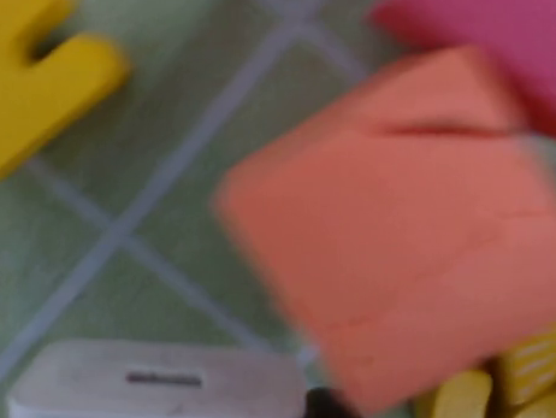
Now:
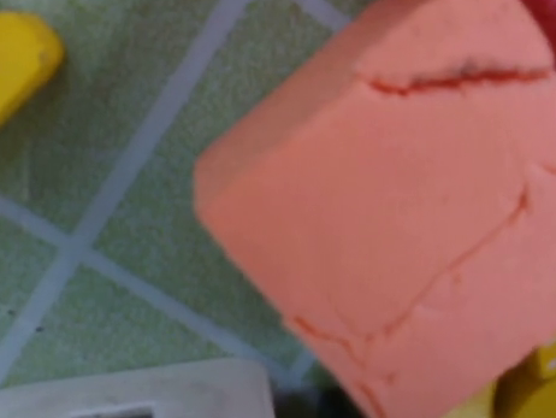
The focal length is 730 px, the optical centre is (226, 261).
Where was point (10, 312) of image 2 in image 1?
[55, 280]
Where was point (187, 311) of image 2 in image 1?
[202, 298]
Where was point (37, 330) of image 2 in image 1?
[77, 298]
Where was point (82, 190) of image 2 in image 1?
[128, 185]
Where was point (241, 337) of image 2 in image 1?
[245, 327]
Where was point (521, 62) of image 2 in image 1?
[481, 123]
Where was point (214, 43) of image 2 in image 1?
[253, 78]
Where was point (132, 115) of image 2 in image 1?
[178, 128]
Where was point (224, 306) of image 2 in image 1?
[234, 298]
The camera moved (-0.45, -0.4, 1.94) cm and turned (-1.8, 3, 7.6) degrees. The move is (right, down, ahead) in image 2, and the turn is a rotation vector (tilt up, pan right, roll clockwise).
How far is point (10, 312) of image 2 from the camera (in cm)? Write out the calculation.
Same point in image 1: (55, 280)
Lens distortion: small
Without the rotation = (55, 280) rotated by (1.8, -3, -7.6) degrees = (17, 283)
Disparity in y = 283 - 312 = -29 px
Pixels from centre = 283 - 261 = 22 px
Depth = (focal length * move down - pixels from centre * move ahead) / disparity = (730 * (-0.4) - 22 * 1.94) / (-29) = (-292 - 42.68) / (-29) = -334.68 / (-29) = 11.5 cm
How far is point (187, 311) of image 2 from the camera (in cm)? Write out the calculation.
Same point in image 1: (202, 298)
Lens distortion: small
Without the rotation = (202, 298) rotated by (1.8, -3, -7.6) degrees = (167, 281)
Disparity in y = 281 - 311 = -30 px
Pixels from centre = 281 - 261 = 20 px
Depth = (focal length * move down - pixels from centre * move ahead) / disparity = (730 * (-0.4) - 20 * 1.94) / (-30) = (-292 - 38.8) / (-30) = -330.8 / (-30) = 11.0 cm
